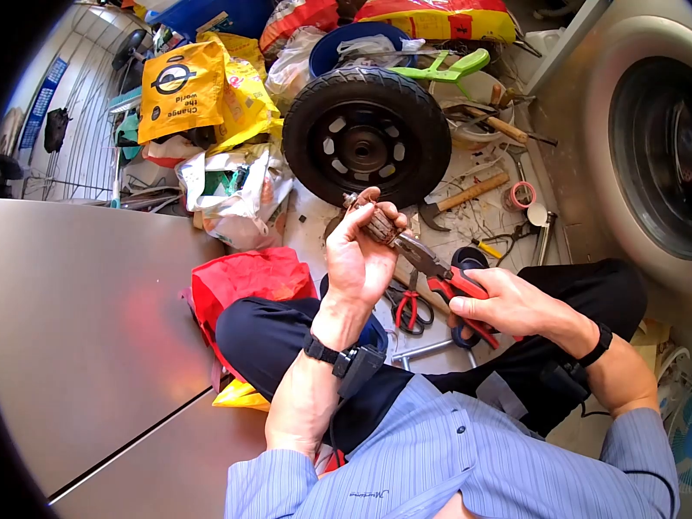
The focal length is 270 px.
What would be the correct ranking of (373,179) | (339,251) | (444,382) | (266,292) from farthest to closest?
(373,179)
(266,292)
(444,382)
(339,251)

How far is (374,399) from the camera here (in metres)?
0.391

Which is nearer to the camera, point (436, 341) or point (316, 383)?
point (316, 383)

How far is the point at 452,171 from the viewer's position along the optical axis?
709 mm

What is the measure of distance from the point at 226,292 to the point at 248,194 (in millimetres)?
265

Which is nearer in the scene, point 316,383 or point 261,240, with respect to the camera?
point 316,383

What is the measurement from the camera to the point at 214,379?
0.583 meters

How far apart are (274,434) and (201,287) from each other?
0.331 metres

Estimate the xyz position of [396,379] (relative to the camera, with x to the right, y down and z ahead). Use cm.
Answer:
(8.7, 21.6, 43.6)

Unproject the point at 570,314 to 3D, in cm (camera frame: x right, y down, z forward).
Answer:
(24.2, 6.0, 20.9)

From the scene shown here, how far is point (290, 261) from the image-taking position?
74.4cm

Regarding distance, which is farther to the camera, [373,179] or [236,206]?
[373,179]

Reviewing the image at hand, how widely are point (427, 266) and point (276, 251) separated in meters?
0.525

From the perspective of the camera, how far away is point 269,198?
67.0 centimetres

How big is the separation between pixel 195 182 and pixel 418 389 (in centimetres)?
71.8

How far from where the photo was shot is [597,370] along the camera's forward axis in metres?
0.192

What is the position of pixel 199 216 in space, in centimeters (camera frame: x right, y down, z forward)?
(-42.2, -12.4, 67.0)

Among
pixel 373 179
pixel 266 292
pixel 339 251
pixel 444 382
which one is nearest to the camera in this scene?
pixel 339 251

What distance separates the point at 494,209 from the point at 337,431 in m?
0.701

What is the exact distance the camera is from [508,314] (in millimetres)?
232

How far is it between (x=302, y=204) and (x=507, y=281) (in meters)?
0.672

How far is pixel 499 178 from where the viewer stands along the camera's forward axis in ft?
2.190

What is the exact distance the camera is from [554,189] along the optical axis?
1.764 feet
